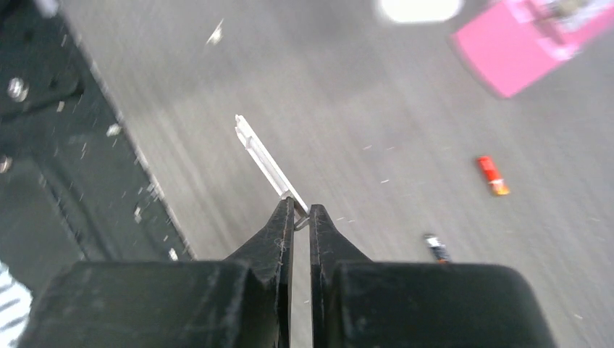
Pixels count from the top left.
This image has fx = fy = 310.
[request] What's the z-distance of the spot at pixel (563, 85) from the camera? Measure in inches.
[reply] The depth is 14.1 inches.
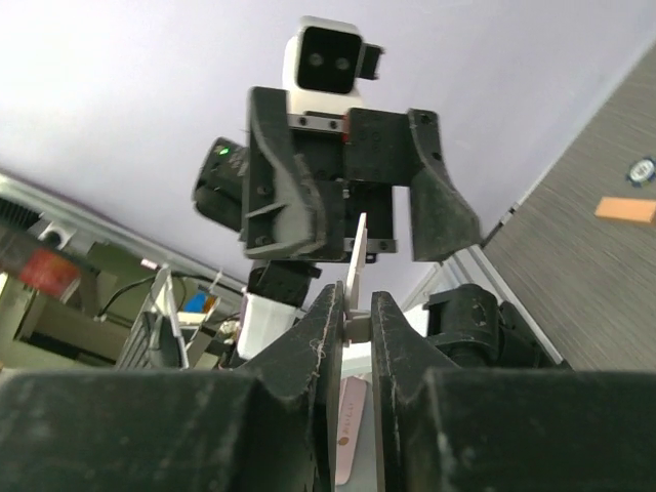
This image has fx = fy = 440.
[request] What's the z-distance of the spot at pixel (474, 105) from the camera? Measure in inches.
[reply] The depth is 26.4 inches.
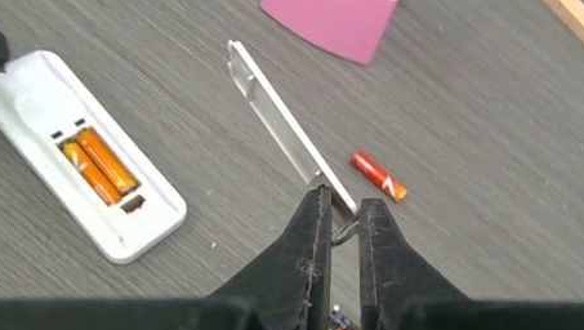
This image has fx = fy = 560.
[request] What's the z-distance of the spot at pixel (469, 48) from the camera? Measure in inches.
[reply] The depth is 17.9 inches.
